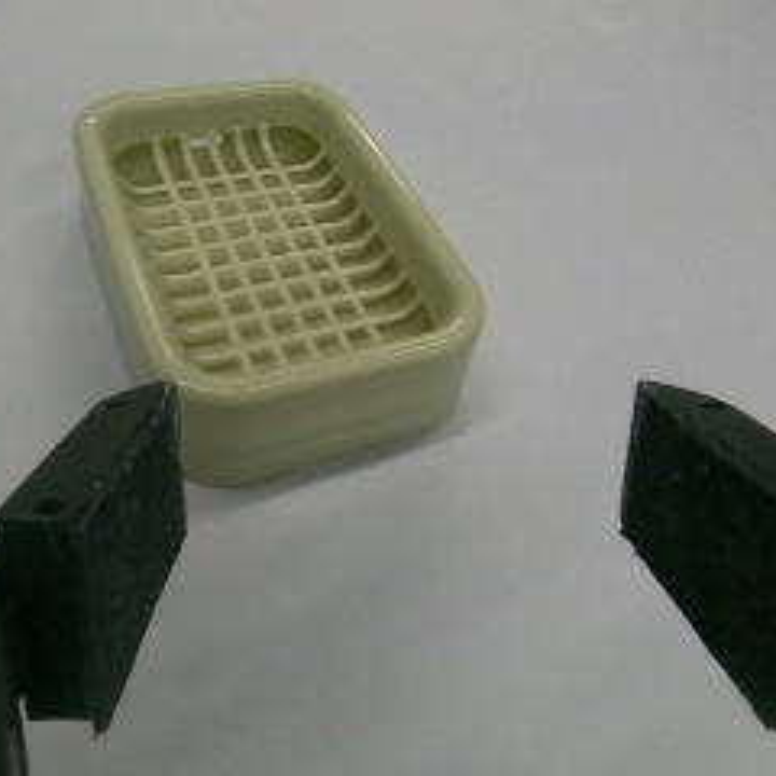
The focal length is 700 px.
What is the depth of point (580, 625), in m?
0.158
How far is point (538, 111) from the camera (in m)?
0.295
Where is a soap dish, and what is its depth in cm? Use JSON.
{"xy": [276, 269], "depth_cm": 19.8}
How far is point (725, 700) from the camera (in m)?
0.151
